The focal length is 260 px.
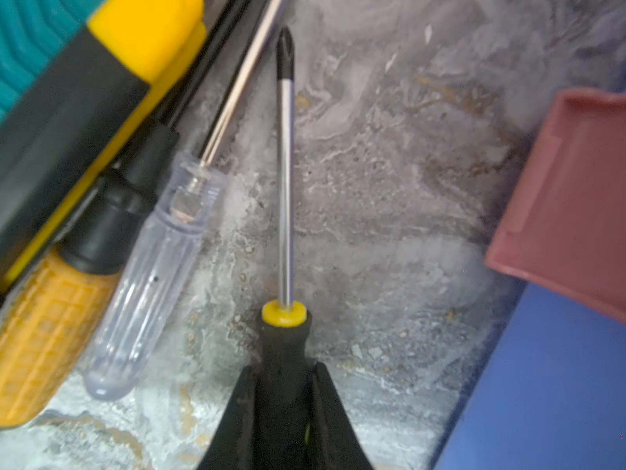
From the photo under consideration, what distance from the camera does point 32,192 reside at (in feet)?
0.14

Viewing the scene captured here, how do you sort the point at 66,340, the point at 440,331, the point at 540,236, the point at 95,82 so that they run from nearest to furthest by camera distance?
the point at 95,82
the point at 66,340
the point at 540,236
the point at 440,331

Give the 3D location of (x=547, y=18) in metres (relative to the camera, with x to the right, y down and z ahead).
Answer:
(0.065, -0.057, 0.083)

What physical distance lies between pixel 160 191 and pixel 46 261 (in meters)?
0.03

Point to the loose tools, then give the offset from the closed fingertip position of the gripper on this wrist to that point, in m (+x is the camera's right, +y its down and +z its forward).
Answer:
(41, 333), offset (-0.057, -0.024, -0.034)

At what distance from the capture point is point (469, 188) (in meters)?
0.09

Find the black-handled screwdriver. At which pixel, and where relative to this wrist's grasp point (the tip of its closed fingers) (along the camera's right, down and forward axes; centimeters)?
(285,228), offset (0.6, -5.1, -1.3)

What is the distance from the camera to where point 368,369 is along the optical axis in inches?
4.15

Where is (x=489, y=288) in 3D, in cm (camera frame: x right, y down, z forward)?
(6.2, 1.8, 10.4)

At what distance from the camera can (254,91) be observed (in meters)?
0.07

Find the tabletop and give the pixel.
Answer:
(387,204)

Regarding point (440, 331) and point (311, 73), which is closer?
point (311, 73)

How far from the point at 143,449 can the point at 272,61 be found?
0.14m

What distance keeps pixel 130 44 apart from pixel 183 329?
0.262 feet

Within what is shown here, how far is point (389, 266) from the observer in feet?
0.31

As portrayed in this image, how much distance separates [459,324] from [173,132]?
0.11 meters

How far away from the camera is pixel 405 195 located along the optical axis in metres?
0.09

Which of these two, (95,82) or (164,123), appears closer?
(95,82)

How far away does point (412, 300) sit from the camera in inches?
3.95

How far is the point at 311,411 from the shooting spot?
8.6 cm
